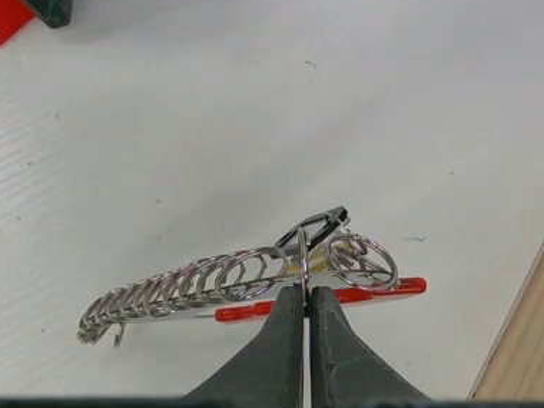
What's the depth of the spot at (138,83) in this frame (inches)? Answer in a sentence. Seen from the camera, the spot at (138,83) lies at a depth of 13.0 in.
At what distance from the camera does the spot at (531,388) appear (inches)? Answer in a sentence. In this image, the depth of the spot at (531,388) is roughly 12.7 in.
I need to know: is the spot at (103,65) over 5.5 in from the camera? yes
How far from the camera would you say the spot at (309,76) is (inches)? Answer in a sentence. From the viewpoint of this photo, the spot at (309,76) is 14.5 in away.
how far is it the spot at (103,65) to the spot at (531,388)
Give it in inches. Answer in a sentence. The real-world distance between the spot at (103,65) and the spot at (531,388) is approximately 12.4 in.
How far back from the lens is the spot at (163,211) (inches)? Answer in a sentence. The scene depth at the spot at (163,211) is 12.7 in.
